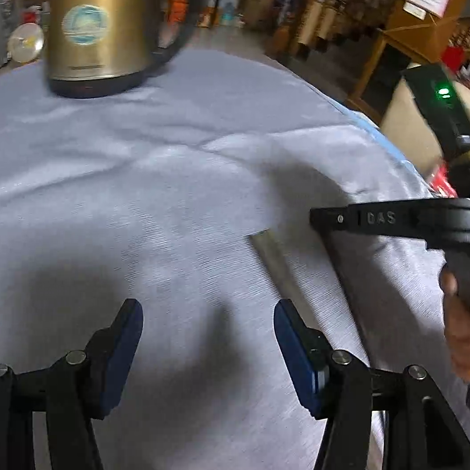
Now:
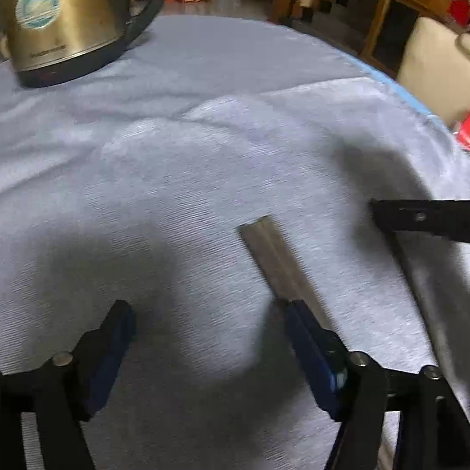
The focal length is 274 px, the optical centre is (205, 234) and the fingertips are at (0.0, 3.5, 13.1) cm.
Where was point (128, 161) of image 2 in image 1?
[159, 177]
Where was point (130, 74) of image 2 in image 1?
[156, 101]
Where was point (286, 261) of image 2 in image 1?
[281, 265]
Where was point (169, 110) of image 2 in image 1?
[193, 139]
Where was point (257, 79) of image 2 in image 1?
[264, 121]
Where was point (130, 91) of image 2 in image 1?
[159, 117]
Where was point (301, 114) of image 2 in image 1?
[297, 153]
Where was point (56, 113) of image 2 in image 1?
[95, 125]
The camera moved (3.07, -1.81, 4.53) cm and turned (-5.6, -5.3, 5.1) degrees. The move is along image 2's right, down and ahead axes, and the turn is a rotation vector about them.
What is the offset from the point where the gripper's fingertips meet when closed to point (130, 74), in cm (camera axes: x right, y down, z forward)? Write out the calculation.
Same point in image 1: (156, 101)
Lens distortion: too large to triangulate
Depth by eye ≈ 23.7 cm
Right of the camera ≈ -7.7 cm
Down from the camera ≈ -16.4 cm
From the fingertips = (right, down, depth) − fingertips = (-7.7, -16.4, 23.7) − (0.0, 3.5, 13.1) = (-7.7, -19.9, 10.6) cm
Between the fingers? no
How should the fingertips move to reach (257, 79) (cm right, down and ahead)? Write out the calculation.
Same point in image 1: (264, 121)
Lens distortion: too large to triangulate
Depth by eye ≈ 24.0 cm
Right of the camera ≈ 5.2 cm
Down from the camera ≈ -15.6 cm
From the fingertips = (right, down, depth) − fingertips = (5.2, -15.6, 24.0) − (0.0, 3.5, 13.1) = (5.2, -19.1, 10.9) cm
Between the fingers? no
